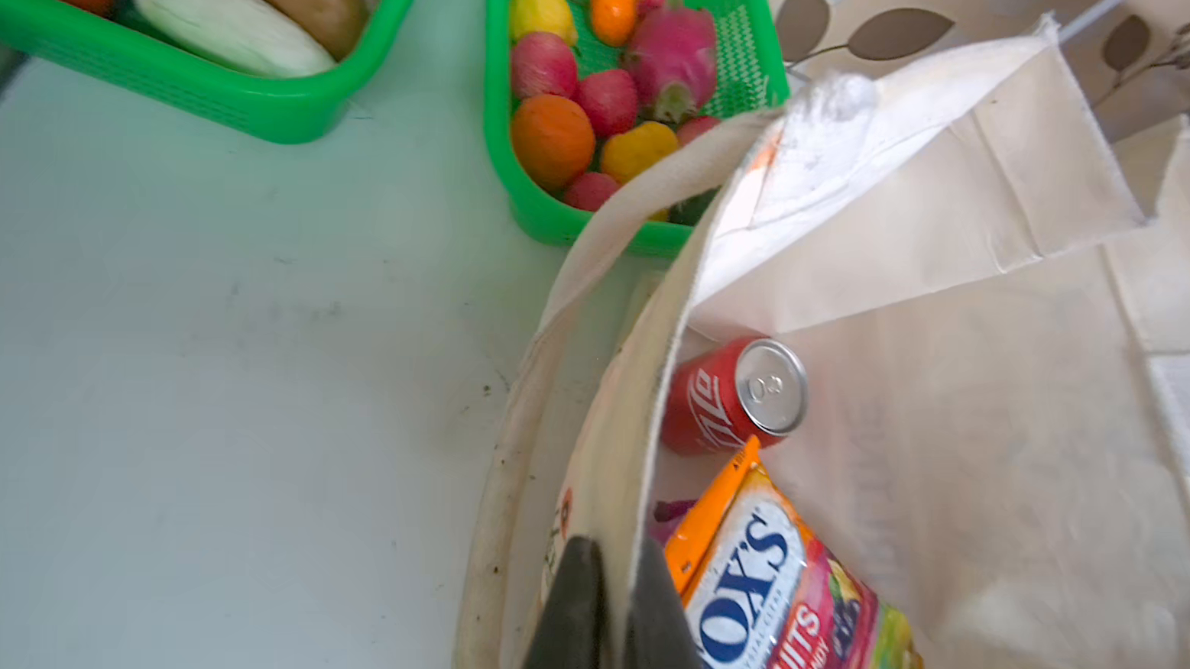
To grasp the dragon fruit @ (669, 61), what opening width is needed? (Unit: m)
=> About 0.083 m across.
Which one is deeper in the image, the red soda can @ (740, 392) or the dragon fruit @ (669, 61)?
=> That would be the dragon fruit.
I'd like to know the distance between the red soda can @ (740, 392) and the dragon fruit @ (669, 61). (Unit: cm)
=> 26.9 cm
